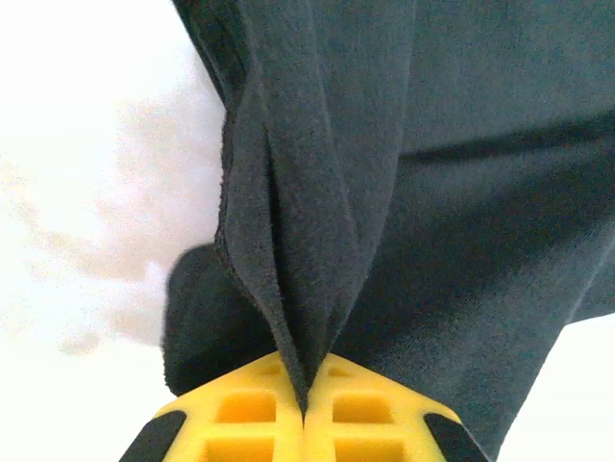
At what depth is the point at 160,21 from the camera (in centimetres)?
10.8

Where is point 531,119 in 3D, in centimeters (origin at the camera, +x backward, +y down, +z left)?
(-13.6, -4.2, -8.4)

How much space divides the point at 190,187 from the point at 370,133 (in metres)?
0.058

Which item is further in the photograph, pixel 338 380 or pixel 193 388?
pixel 193 388

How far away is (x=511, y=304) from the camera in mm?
135

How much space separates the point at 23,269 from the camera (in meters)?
0.106

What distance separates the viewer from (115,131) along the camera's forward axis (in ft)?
0.356

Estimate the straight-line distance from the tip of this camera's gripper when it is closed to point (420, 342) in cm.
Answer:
5.1

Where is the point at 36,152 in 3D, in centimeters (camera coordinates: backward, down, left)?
(-10.4, -2.3, 7.3)

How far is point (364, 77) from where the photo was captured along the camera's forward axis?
0.375 feet

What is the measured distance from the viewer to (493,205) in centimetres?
13.6

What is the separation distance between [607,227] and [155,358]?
165 millimetres

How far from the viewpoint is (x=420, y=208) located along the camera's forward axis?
129 mm

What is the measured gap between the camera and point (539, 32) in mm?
130

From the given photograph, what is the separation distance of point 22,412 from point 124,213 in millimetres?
66

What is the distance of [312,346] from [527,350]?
100 mm

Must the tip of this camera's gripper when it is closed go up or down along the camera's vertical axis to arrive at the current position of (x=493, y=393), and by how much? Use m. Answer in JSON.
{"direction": "down", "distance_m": 0.024}

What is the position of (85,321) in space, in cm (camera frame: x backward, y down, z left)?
(-11.2, 2.6, 6.4)

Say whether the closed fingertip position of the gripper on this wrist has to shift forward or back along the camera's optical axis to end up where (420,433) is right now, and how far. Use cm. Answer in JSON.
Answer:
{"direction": "back", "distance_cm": 3.6}

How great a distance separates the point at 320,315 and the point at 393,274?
0.168 feet

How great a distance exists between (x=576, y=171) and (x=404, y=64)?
80mm

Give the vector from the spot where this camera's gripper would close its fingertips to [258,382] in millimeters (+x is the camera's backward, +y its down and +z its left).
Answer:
(20, -5, 9)

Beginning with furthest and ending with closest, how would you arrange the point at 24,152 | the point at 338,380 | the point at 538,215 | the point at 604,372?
the point at 604,372
the point at 538,215
the point at 24,152
the point at 338,380

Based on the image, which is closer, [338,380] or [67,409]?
[338,380]

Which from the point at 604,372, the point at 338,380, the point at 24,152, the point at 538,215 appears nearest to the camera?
the point at 338,380

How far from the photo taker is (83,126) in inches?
4.18
